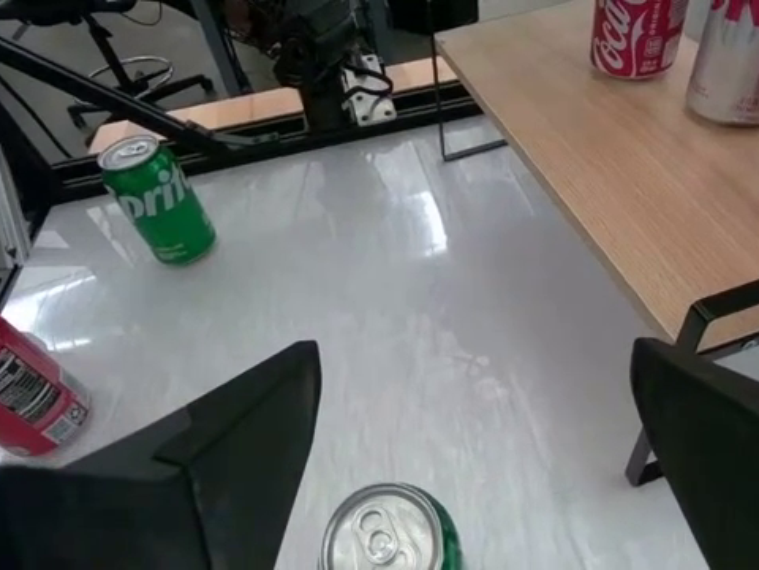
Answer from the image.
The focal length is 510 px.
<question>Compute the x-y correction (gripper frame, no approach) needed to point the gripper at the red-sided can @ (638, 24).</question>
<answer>right: 14.3cm / up: 10.4cm</answer>
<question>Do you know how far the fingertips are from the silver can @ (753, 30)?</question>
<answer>approx 31.8cm</answer>
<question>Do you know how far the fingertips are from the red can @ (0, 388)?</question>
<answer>approx 39.3cm</answer>
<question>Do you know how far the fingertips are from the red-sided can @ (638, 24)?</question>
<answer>approx 36.9cm</answer>
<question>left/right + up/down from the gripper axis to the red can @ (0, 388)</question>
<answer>left: 30.6cm / down: 13.4cm</answer>
